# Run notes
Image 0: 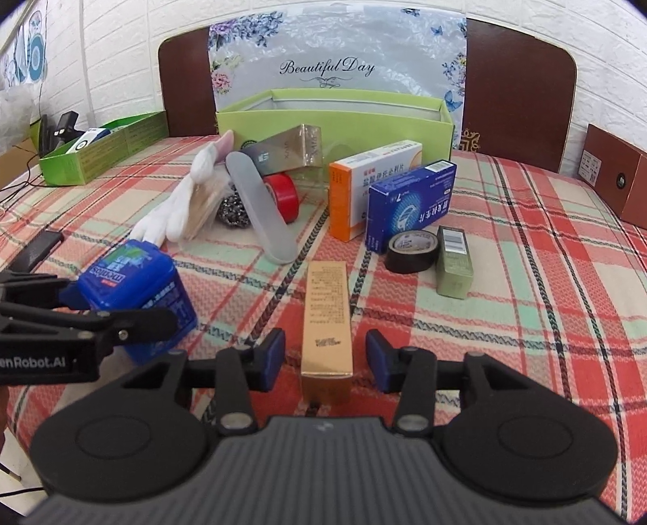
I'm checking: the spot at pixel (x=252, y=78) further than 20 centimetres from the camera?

yes

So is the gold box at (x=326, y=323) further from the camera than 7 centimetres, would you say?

yes

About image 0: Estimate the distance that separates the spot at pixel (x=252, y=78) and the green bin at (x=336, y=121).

~32 centimetres

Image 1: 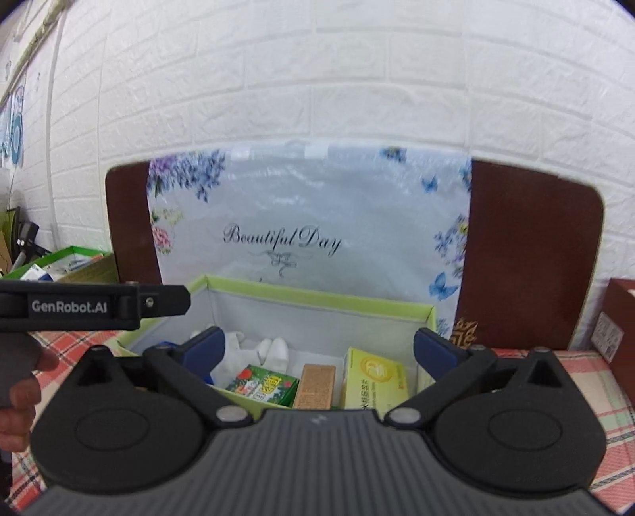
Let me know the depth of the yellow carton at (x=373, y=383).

~26 centimetres

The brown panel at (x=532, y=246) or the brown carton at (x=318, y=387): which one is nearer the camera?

the brown carton

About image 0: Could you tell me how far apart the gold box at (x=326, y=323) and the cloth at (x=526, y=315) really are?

~15 centimetres

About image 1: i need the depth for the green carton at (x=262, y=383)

~27 centimetres

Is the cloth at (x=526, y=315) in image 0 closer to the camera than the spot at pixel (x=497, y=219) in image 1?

yes

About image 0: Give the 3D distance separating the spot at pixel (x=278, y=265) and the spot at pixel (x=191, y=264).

~8 centimetres

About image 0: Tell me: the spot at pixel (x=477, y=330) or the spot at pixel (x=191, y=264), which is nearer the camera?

the spot at pixel (x=477, y=330)

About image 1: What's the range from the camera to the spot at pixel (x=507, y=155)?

~29 centimetres

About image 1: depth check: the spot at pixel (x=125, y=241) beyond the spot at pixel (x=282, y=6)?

yes

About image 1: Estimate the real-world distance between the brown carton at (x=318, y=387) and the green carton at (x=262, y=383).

~6 centimetres

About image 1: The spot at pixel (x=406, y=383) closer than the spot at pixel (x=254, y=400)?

no

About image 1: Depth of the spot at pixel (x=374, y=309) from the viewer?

~30 centimetres

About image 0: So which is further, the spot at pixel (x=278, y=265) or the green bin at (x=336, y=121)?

the green bin at (x=336, y=121)

